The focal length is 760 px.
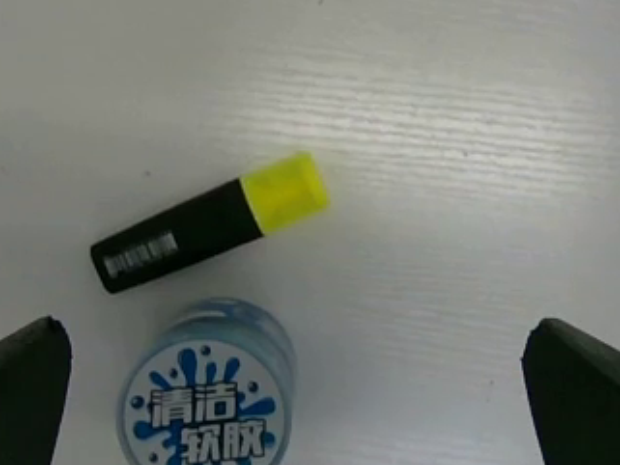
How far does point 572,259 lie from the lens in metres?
0.34

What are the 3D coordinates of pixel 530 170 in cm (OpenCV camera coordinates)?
(9.7, -2.7, 33.5)

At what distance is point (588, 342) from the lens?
0.408ft

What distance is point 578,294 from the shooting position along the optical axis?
0.34m

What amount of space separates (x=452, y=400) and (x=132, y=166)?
0.18m

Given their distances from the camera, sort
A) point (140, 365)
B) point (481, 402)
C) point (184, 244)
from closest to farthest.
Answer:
point (140, 365), point (184, 244), point (481, 402)

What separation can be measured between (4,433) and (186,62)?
0.24 m

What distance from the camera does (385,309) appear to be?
1.117ft

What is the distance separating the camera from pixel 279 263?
33.8 cm

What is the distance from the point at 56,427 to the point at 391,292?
216 millimetres

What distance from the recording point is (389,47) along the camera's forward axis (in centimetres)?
33.0

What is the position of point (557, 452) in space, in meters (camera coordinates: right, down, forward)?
(0.042, 0.038, 0.130)

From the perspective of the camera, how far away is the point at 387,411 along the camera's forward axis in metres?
0.34

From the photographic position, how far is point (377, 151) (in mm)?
334

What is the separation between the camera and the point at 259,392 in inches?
10.76

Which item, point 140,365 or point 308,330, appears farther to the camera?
point 308,330

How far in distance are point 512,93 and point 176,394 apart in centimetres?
19.0

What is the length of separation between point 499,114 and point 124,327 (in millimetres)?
191

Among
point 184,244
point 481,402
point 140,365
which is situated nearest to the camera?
point 140,365

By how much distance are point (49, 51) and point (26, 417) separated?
0.24 m

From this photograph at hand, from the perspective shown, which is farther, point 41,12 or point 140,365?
point 41,12

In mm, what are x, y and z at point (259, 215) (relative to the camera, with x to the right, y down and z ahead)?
(-21, -7, 321)

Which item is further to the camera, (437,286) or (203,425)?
(437,286)
